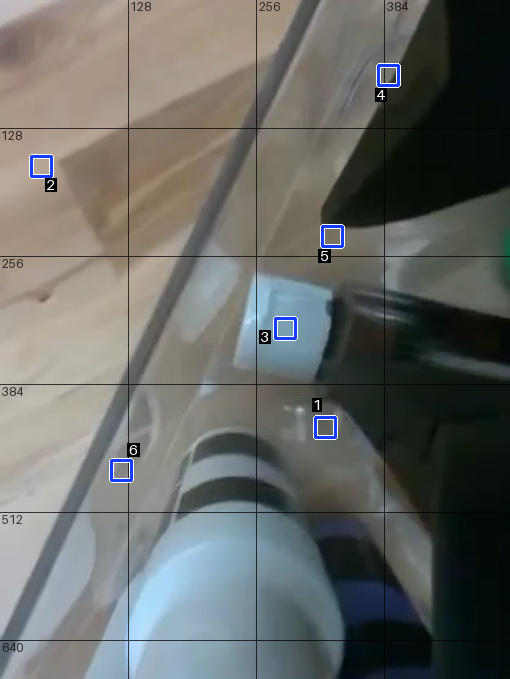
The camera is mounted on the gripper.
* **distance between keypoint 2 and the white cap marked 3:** 94 mm.
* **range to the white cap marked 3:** 108 mm.
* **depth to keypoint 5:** 145 mm.
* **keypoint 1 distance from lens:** 148 mm.
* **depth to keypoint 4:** 143 mm.
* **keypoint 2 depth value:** 140 mm.
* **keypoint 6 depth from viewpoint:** 146 mm.
